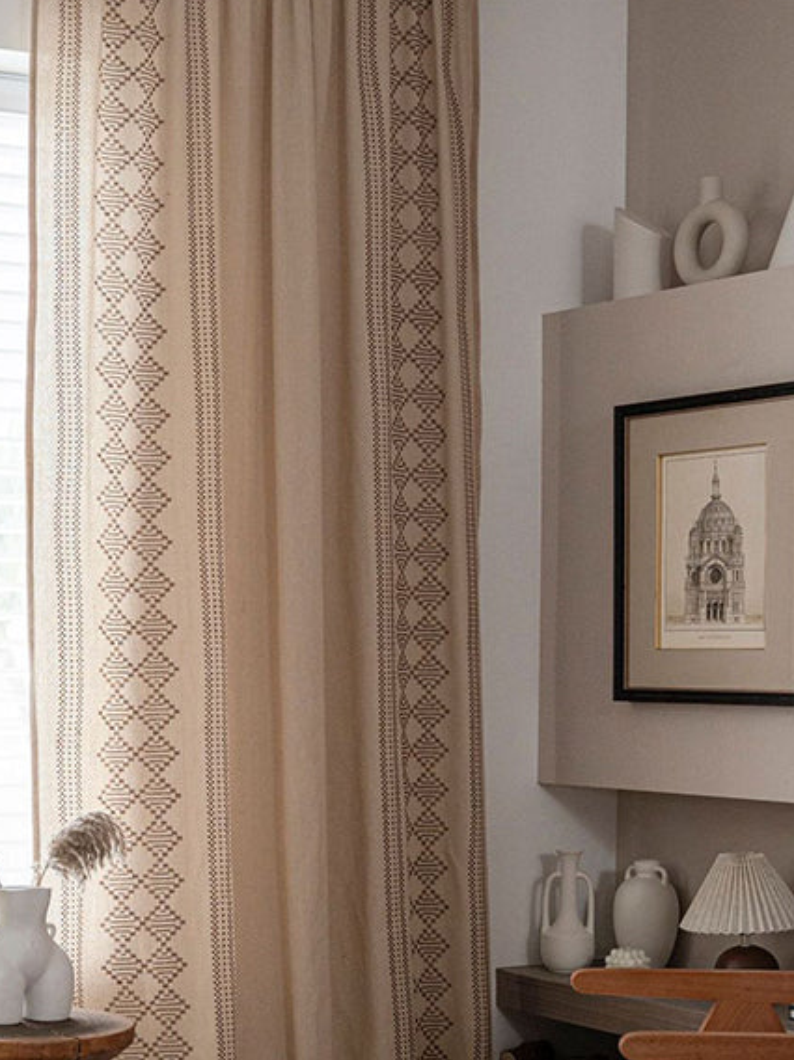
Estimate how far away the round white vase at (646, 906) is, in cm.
415.2
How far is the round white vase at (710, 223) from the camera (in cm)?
409.8
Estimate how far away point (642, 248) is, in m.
4.21
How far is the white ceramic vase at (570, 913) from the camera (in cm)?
422.3
